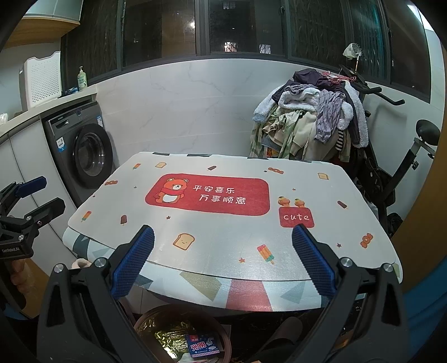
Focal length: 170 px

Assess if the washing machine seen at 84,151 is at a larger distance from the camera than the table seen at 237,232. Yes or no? Yes.
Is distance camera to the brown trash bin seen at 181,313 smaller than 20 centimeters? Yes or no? No.
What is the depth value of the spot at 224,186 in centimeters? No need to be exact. 55 centimeters or so.
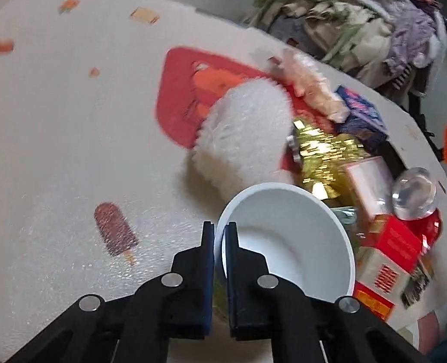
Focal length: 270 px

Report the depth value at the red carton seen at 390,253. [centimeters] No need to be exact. Approximately 19 centimeters.
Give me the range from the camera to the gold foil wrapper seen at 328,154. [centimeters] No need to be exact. Roughly 25 centimeters.
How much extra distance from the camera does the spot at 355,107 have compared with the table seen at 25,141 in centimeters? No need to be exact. About 19 centimeters further away.
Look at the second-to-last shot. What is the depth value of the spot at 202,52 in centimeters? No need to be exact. 111 centimeters from the camera.
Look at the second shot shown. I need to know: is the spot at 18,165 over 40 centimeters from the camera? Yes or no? No.
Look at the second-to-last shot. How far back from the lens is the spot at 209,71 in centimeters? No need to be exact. Depth: 108 centimeters.
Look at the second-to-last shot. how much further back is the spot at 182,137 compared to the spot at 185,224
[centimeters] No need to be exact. 93 centimeters farther.
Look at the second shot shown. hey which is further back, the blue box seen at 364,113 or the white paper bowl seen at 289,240 The blue box, I'd say.
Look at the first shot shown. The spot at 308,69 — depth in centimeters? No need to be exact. Close to 95 centimeters.
